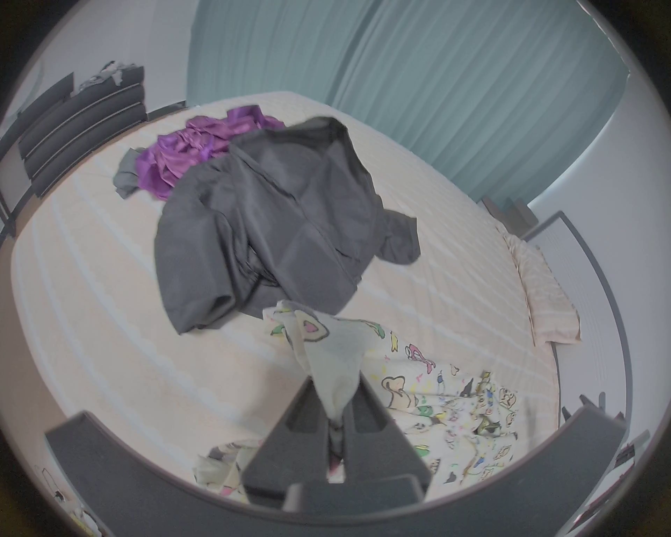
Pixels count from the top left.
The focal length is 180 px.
true distance pixel (492, 292) to pixel (481, 141) (millimetres) ... 1190
depth offset pixel (364, 240) relative to pixel (199, 348) (millimetres) ... 103
real distance pixel (259, 394) to pixel (364, 240) (millimetres) ... 238
